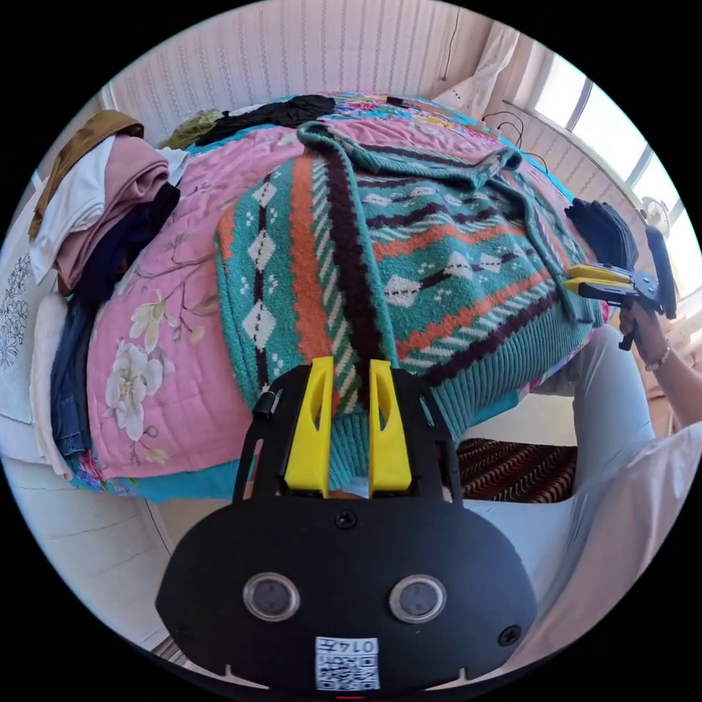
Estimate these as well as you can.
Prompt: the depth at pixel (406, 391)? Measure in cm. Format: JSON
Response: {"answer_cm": 9.7}

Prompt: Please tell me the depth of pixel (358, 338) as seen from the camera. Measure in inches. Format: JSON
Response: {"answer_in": 6.5}

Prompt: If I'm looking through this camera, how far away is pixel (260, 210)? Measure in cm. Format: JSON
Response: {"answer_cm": 17.9}

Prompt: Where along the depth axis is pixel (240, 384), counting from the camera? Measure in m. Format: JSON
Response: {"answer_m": 0.164}

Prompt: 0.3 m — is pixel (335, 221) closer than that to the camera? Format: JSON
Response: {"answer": true}

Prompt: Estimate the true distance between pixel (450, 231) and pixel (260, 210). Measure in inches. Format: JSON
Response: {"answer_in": 8.2}

